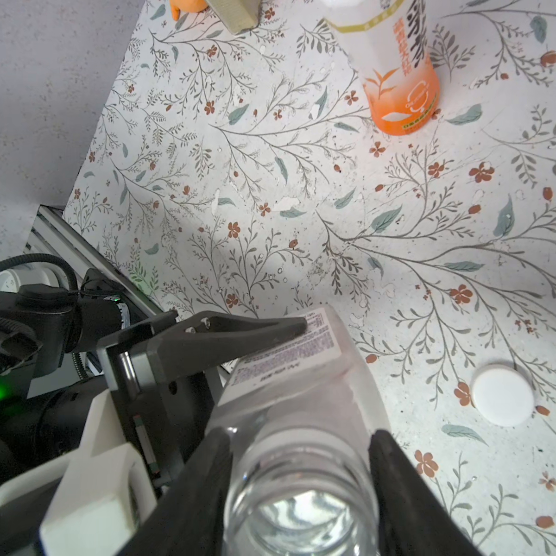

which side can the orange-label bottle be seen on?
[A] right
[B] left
[A] right
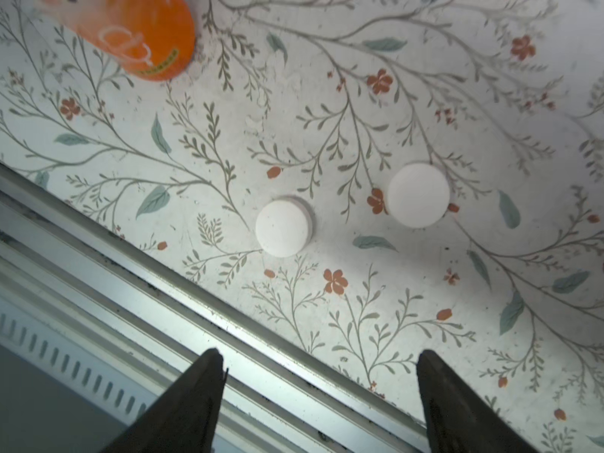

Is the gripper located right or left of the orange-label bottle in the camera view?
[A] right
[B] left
[A] right
